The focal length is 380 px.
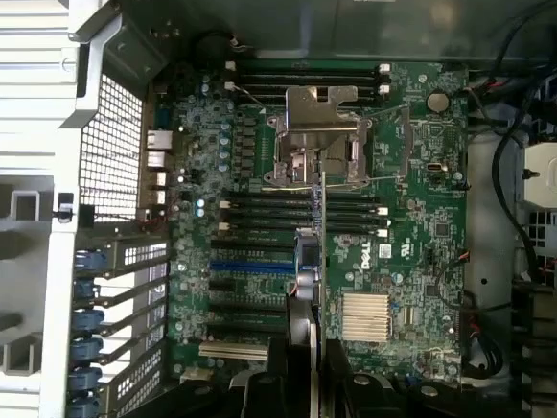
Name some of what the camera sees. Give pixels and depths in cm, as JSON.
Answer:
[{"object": "motherboard", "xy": [411, 260], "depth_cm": 36.0}]

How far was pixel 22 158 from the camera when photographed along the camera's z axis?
0.409 m

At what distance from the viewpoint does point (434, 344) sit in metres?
0.355

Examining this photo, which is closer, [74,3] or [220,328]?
[74,3]

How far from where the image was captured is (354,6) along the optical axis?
11.11 inches

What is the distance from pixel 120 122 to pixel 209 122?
0.103 metres

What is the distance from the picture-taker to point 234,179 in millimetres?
373

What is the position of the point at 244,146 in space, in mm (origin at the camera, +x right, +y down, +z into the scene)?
(-33, -62, 371)

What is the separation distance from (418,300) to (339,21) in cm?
25.9

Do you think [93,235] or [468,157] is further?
[468,157]

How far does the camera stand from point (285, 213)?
0.367m

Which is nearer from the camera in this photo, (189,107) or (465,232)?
(465,232)

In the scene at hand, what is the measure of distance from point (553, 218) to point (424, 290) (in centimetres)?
12.5

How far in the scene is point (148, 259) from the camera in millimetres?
329

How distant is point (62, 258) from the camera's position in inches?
8.92

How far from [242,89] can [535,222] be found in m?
0.297

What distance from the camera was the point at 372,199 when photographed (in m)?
0.361

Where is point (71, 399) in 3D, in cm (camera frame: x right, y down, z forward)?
(-13.2, 12.2, 23.8)
